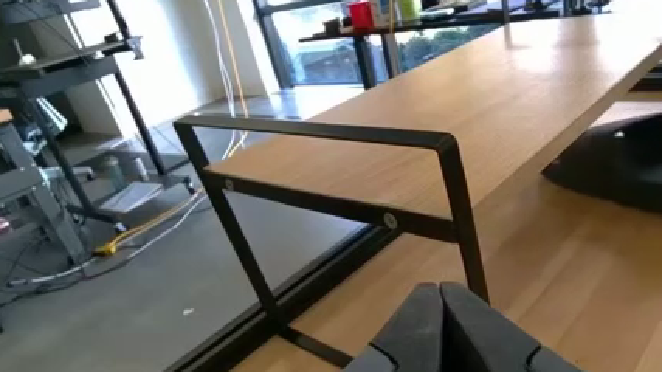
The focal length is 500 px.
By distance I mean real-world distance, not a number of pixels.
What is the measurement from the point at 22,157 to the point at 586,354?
2.849m

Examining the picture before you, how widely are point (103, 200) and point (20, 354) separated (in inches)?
54.93

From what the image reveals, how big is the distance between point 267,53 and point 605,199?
4.287m

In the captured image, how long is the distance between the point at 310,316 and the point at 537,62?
266 mm

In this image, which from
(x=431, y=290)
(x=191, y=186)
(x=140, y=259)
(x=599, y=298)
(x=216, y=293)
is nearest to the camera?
(x=431, y=290)

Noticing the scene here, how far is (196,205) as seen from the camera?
328.8 centimetres

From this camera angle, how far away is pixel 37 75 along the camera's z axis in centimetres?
277.8

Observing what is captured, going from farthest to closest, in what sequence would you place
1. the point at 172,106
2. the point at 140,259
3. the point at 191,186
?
the point at 172,106 > the point at 191,186 > the point at 140,259

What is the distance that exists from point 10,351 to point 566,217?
250.0cm

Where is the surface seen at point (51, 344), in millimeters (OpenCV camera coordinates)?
(-1160, 671, 2207)

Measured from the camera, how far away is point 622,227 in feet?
1.313

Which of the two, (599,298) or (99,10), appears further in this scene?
(99,10)

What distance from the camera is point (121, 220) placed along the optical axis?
322.9cm

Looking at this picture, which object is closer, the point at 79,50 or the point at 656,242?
the point at 656,242

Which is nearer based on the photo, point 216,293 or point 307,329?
point 307,329

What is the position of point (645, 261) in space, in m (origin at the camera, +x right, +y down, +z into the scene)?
(0.240, 0.057, 0.352)

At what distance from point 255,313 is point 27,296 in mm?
2795

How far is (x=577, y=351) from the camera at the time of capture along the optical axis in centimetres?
29.3

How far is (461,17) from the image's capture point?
6.597ft

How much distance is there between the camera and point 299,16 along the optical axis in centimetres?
418.7

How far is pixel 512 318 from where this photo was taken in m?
0.337

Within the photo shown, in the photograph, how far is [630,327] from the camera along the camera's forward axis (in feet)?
0.975

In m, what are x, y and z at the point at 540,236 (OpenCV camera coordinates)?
(0.185, 0.044, 0.422)
